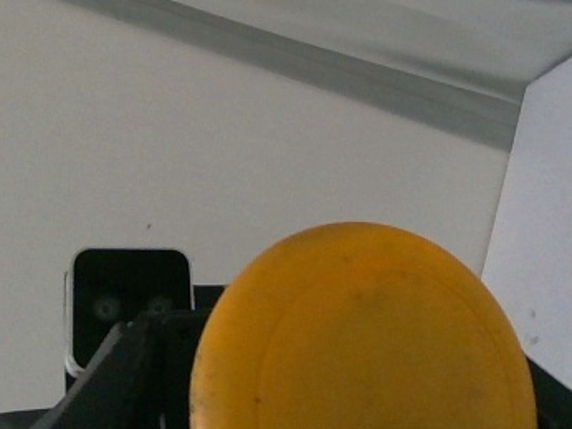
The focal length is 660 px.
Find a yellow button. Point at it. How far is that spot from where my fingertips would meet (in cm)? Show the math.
Where the fingertips would meet: at (269, 318), depth: about 10.0 cm
Yellow button: at (366, 406), depth: about 6.9 cm
Ahead = object depth - fingertip depth = 6.9 - 10.0 = -3.1 cm
Right of the fingertips: about 0.8 cm
Down from the fingertips: about 0.2 cm
Straight-line distance = sqrt(ahead^2 + right^2 + down^2) = sqrt((-3.1)^2 + 0.8^2 + 0.2^2) = 3.2 cm
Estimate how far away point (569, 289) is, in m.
0.612
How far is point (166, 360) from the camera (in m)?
0.098
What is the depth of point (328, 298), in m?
0.072
